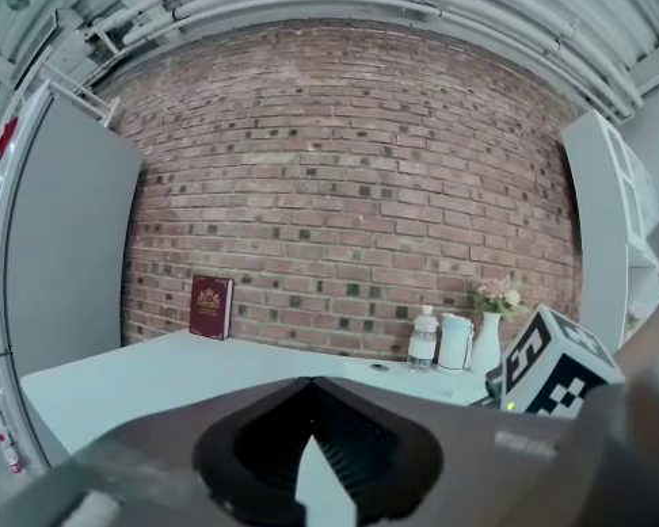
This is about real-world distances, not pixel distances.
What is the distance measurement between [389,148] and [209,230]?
757 millimetres

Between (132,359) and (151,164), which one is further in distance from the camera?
(151,164)

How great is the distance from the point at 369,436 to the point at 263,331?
685mm

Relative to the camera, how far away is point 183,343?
52.7 centimetres

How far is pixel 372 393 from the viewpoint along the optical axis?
0.087 meters

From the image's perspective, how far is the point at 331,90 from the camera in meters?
0.739

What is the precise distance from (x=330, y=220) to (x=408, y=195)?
298 mm

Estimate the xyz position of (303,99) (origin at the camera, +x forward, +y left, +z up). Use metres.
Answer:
(0.736, 0.094, 0.699)

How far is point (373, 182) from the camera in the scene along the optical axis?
0.710 meters

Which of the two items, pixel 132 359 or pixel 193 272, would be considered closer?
pixel 132 359

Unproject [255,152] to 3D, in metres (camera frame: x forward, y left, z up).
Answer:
(0.721, 0.282, 0.444)

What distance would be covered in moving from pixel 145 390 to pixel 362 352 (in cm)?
62.5

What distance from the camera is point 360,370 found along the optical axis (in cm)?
56.0

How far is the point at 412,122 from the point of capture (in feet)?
2.386

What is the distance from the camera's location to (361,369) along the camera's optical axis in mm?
571

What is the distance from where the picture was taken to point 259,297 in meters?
0.684

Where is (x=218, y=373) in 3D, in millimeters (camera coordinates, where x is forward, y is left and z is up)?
(413, 263, -268)

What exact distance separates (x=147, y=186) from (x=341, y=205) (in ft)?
2.981

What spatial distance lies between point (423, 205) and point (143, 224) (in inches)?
46.50

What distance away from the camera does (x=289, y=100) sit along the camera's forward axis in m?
0.736

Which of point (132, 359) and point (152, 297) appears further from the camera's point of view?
point (152, 297)
